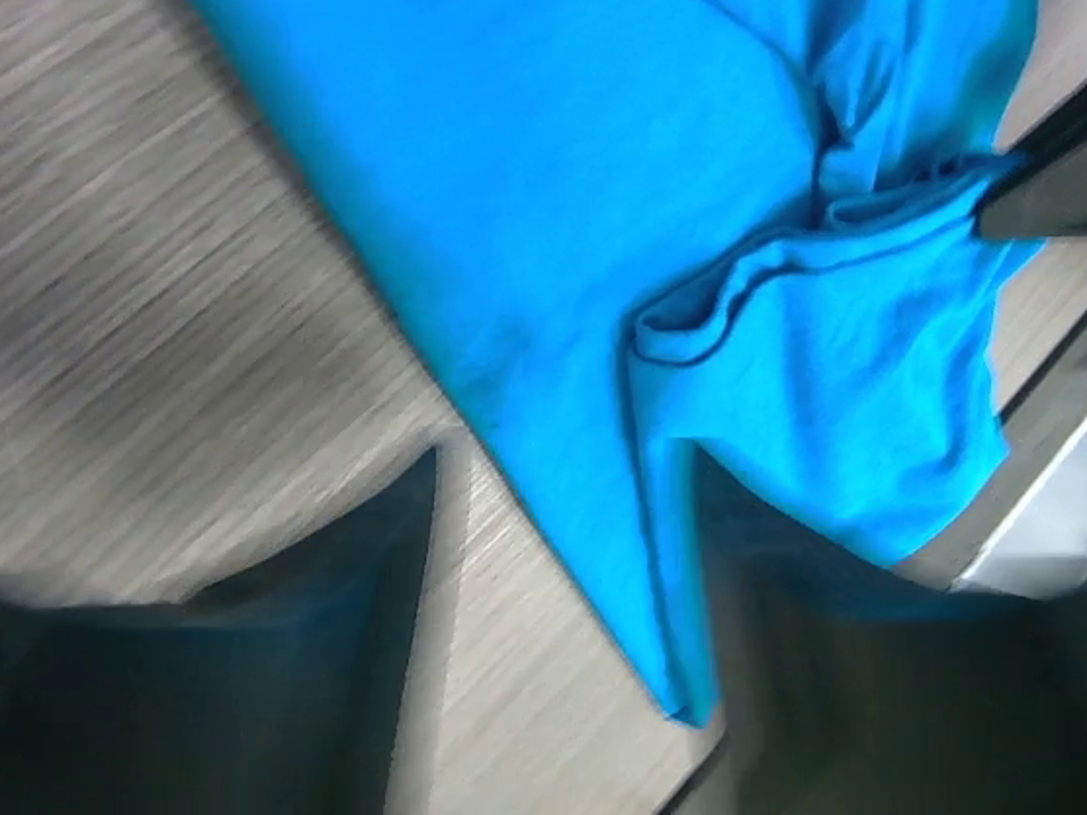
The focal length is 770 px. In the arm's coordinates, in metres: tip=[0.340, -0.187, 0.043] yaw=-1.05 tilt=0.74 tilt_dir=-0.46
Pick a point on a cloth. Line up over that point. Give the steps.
Cloth: at (560, 96)
Spot straight below the gripper: (495, 387)
Offset right in the picture ≈ 0.016 m
Offset up in the picture ≈ 0.060 m
Picture right, in the arm's axes = (cos(yaw), sin(yaw)) = (cos(-1.05), sin(-1.05)) = (0.498, -0.867)
Picture up, in the arm's axes = (-sin(yaw), cos(yaw)) = (0.867, 0.498)
Move = offset right × picture right + offset up × picture up = 0.016 × (0.498, -0.867) + 0.060 × (0.867, 0.498) = (0.060, 0.016) m
Goal = tip + move = (0.340, -0.187) + (0.060, 0.016) = (0.400, -0.171) m
Distance to move = √(0.060² + 0.016²) = 0.062 m
Lined up to begin with (within 0.02 m)? 0.062 ≥ 0.02, so no
